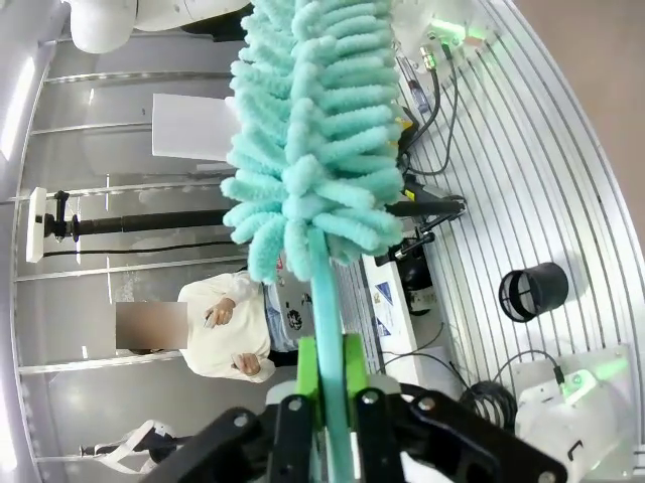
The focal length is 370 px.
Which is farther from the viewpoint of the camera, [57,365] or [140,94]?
[140,94]

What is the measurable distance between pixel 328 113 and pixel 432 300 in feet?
1.890

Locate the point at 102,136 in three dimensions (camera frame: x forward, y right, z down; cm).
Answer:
(263.7, -180.1, -98.7)

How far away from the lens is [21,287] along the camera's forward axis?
7.303ft

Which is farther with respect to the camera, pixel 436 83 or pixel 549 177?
pixel 436 83

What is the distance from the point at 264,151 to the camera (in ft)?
0.500

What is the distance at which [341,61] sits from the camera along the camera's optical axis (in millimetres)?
151

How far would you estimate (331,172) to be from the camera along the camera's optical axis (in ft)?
0.485

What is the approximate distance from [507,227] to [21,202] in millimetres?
3334

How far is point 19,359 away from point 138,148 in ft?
6.582

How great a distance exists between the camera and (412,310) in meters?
0.671

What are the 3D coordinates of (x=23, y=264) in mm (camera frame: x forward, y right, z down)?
(2263, -2319, 89)

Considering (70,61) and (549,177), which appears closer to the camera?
(549,177)

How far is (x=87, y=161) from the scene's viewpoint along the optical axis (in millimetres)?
2576

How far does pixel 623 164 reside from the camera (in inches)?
11.06

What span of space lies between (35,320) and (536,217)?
309.5 centimetres

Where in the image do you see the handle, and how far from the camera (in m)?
(325,292), 0.133 m

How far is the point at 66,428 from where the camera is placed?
2141 mm
